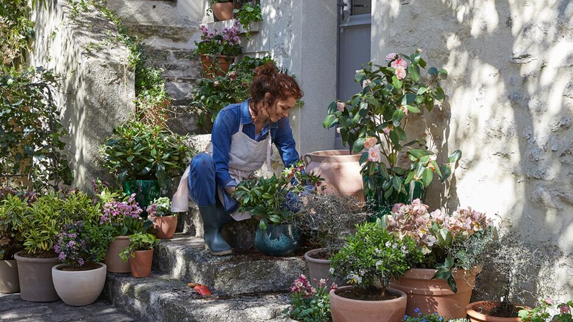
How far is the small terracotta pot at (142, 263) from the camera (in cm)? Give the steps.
Opposite edges: (141, 250), (141, 277)
Real size ≈ 18.1 cm
Apparent size = 277 - 250 = 27 px
Focal length ≈ 780 px
Distance = focal length · real size / apparent size = 780 · 18.1 / 27 = 522.9 cm
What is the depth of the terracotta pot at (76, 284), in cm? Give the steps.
Opposite edges: (52, 280), (106, 280)
Real size ≈ 34.6 cm
Apparent size = 106 - 52 = 54 px
Distance = focal length · real size / apparent size = 780 · 34.6 / 54 = 499.8 cm
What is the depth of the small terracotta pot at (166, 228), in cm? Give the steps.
Opposite edges: (165, 215), (165, 239)
Real size ≈ 16.7 cm
Apparent size = 239 - 215 = 24 px
Distance = focal length · real size / apparent size = 780 · 16.7 / 24 = 542.8 cm
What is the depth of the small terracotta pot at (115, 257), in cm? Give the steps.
Opposite edges: (116, 236), (117, 273)
Real size ≈ 25.5 cm
Apparent size = √((117 - 116)² + (273 - 236)²) = 37 px
Distance = focal length · real size / apparent size = 780 · 25.5 / 37 = 537.6 cm
